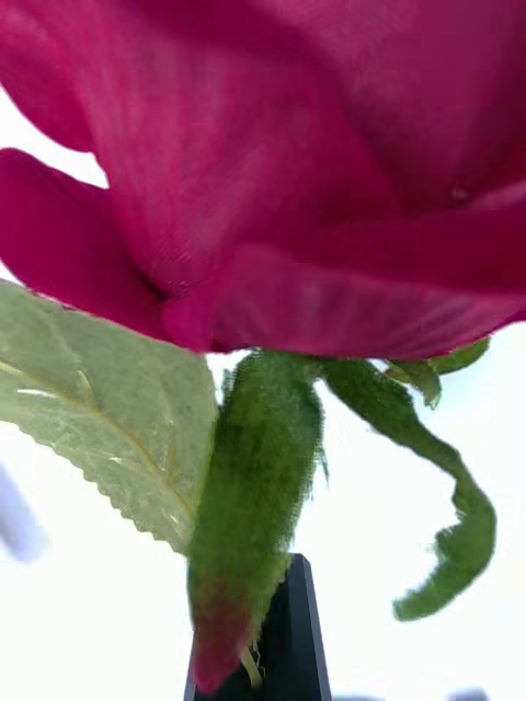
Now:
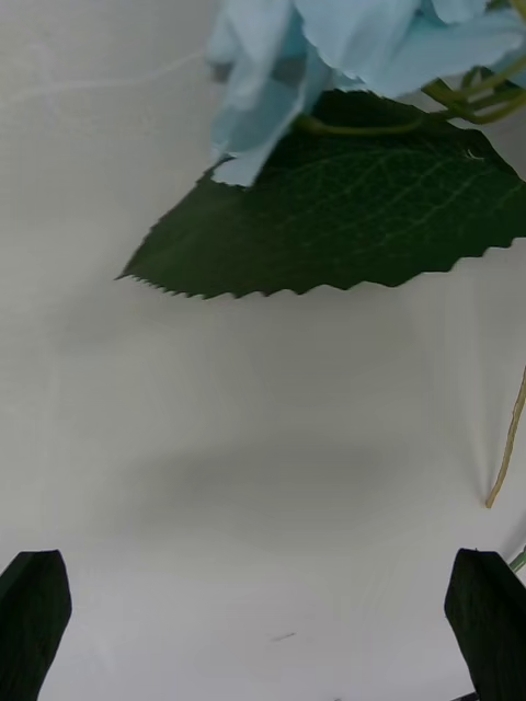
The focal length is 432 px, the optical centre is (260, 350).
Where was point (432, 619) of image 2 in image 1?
out of view
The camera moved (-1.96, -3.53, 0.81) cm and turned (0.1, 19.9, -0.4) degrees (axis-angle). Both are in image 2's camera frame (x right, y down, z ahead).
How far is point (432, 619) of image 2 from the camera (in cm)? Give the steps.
Same point in image 1: out of view, so can't triangulate
Depth ~ 26.9 cm
